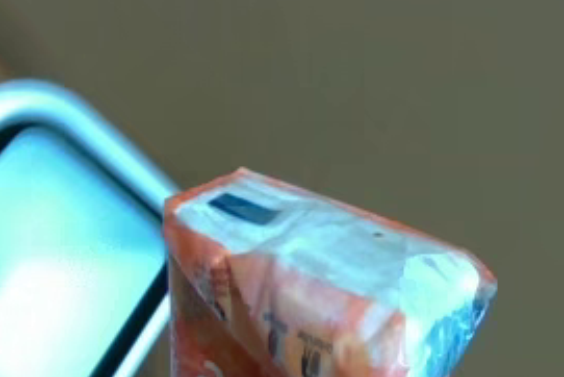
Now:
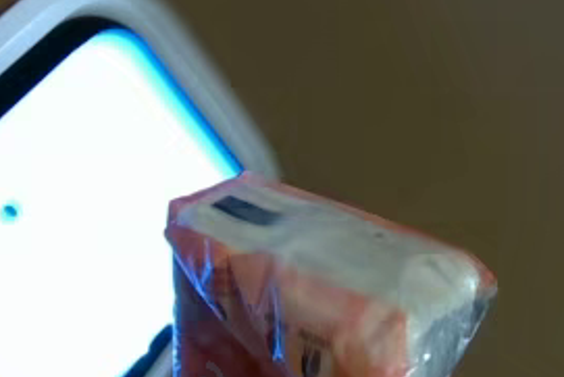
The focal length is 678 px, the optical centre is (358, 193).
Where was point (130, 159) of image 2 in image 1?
[68, 219]
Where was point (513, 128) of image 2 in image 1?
[409, 148]
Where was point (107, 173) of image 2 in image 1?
[50, 233]
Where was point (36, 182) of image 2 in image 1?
out of view
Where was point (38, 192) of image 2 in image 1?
out of view
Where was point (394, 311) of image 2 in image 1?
moved
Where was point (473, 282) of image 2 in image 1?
on the gripper
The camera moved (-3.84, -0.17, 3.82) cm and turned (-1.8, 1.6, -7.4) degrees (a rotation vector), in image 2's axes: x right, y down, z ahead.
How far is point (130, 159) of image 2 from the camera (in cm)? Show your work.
In image 1: (68, 219)
Lens distortion: small
With the camera's turn undone = (68, 219) rotated by (1.8, -1.6, 7.4) degrees = (46, 159)
Disparity in x = 46 - 130 = -84 px
Pixels from centre = 46 - 358 = -312 px
Depth = (focal length * move right - pixels from centre * move ahead) / disparity = (678 * (-3.84) - (-312) * 3.82) / (-84) = (-2603.52 - (-1191.84)) / (-84) = -1411.68 / (-84) = 16.8 cm
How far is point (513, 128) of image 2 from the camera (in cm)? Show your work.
In image 1: (409, 148)
Lens distortion: small
With the camera's turn undone = (409, 148) rotated by (1.8, -1.6, 7.4) degrees = (397, 132)
Disparity in x = 397 - 513 = -116 px
Pixels from centre = 397 - 358 = 39 px
Depth = (focal length * move right - pixels from centre * move ahead) / disparity = (678 * (-3.84) - 39 * 3.82) / (-116) = (-2603.52 - 148.98) / (-116) = -2752.5 / (-116) = 23.7 cm
